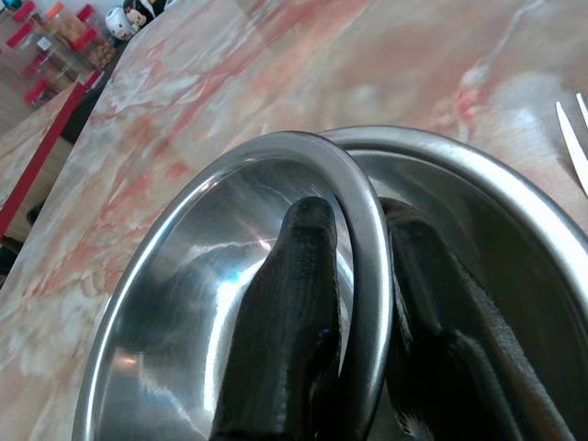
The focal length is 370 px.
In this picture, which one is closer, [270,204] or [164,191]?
[270,204]

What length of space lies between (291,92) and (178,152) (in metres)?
0.12

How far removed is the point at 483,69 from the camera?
0.601 ft

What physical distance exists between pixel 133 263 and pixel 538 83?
195 millimetres

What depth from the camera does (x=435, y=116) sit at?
0.603 feet

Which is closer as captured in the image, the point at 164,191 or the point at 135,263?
the point at 135,263

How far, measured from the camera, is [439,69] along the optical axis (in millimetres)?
201

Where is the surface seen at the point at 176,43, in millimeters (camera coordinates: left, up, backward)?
(163, 248, -523)

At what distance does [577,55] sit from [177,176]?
0.864 ft

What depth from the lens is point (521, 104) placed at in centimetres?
16.0

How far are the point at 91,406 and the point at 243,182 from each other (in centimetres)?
9.9

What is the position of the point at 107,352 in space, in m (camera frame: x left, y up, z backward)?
(0.072, -0.053, -0.144)

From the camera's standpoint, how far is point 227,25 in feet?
1.46

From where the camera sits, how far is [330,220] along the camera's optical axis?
0.08 metres

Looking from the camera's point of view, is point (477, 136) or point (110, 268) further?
point (110, 268)

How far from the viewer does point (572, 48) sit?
6.37 inches

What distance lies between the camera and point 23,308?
33.5 cm

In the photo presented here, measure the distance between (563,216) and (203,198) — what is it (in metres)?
0.12

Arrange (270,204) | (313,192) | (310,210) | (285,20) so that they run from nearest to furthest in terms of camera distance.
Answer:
(310,210) → (313,192) → (270,204) → (285,20)

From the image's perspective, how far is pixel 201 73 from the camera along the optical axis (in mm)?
405

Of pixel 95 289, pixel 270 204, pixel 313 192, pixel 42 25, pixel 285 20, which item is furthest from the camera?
pixel 42 25

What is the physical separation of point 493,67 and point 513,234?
0.12 m

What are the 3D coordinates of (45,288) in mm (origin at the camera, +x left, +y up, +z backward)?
(222, -64, -331)
